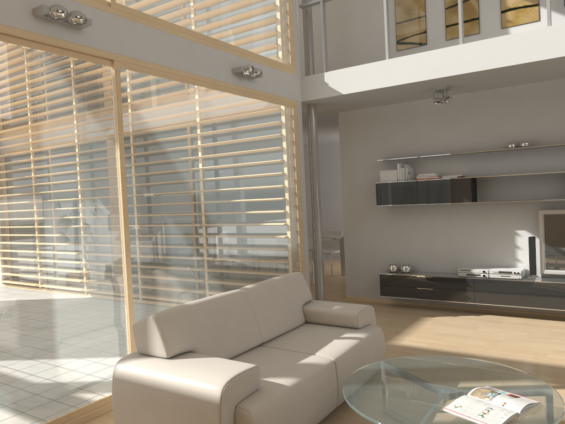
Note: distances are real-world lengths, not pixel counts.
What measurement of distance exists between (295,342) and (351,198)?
3.56 m

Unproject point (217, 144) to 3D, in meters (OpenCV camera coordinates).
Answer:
(-0.63, -0.66, 4.75)

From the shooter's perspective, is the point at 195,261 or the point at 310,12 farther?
the point at 310,12

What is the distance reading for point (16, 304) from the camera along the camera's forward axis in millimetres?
3131

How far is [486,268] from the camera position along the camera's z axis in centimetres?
590

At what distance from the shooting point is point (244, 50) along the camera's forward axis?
5.13 m

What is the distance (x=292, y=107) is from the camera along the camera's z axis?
591 cm

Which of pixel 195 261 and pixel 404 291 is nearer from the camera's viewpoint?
pixel 195 261

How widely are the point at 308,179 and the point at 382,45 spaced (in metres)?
5.40

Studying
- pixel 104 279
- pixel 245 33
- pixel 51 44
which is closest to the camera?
pixel 51 44

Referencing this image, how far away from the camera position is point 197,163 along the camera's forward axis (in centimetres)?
450

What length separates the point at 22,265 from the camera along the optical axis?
3169 millimetres

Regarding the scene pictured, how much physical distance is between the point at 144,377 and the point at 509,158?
4.84 meters

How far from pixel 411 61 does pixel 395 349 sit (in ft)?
9.94

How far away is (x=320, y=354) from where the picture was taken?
343 cm

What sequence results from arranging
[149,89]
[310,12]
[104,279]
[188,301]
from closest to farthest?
[104,279] < [149,89] < [188,301] < [310,12]

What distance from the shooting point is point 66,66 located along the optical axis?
346 centimetres

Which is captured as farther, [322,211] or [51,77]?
[322,211]

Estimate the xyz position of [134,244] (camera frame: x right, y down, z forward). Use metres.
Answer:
(-1.17, 0.26, 3.89)

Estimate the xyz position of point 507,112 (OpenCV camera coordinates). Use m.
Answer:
(2.67, -1.18, 5.79)

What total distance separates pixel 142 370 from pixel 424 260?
14.6 ft

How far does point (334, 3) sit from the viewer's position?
6.96 metres

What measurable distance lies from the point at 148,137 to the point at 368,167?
360 cm
